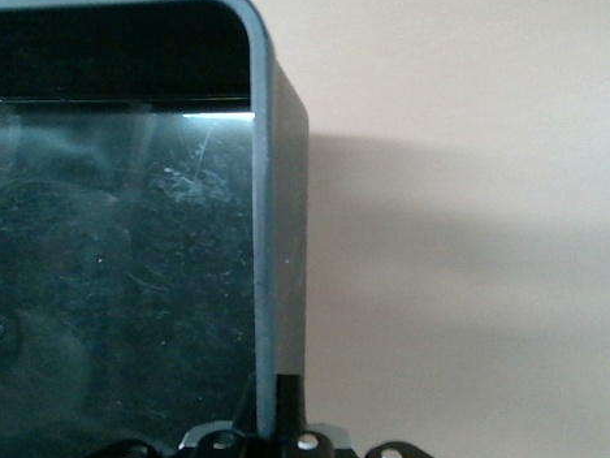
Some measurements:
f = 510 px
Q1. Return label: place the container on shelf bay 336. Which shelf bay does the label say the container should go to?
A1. The label says it should go to shelf bay 336.

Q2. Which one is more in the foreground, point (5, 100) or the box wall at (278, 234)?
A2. The box wall at (278, 234) sits closer.

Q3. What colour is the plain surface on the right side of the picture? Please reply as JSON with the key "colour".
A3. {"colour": "beige"}

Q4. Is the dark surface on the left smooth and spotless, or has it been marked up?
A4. It is marked with scratches and scuffs.

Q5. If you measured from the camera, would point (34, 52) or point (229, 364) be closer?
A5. point (34, 52)

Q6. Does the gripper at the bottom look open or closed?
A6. Slightly open, it seems

